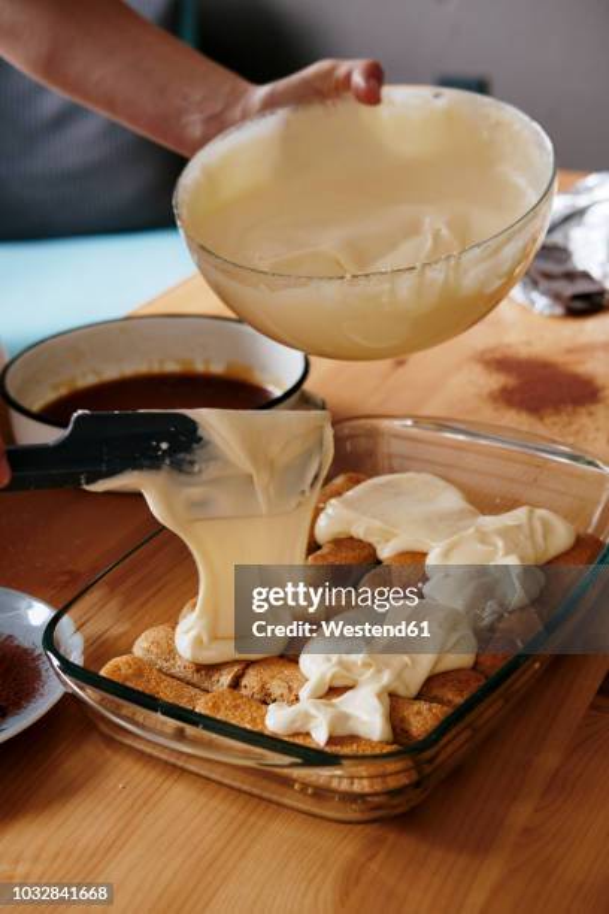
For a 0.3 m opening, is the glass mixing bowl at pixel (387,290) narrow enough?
Yes.
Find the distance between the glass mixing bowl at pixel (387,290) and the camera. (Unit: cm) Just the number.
113.9
